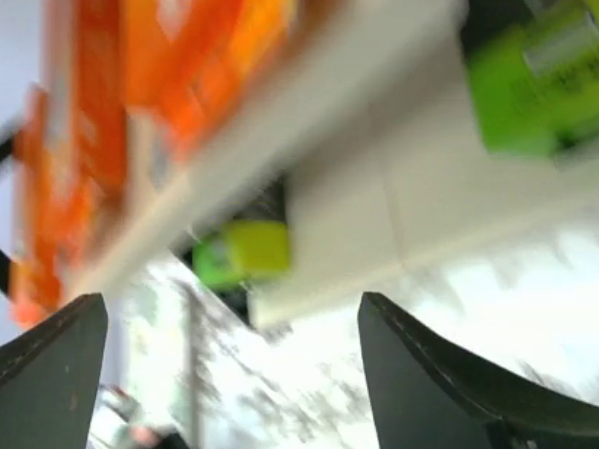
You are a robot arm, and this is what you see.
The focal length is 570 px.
For this photo, is the surface at (x=2, y=120) or the lime-ended pack at (x=572, y=53) closer to the camera?

the lime-ended pack at (x=572, y=53)

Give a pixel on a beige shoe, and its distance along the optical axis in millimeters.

I can't spot any beige shoe.

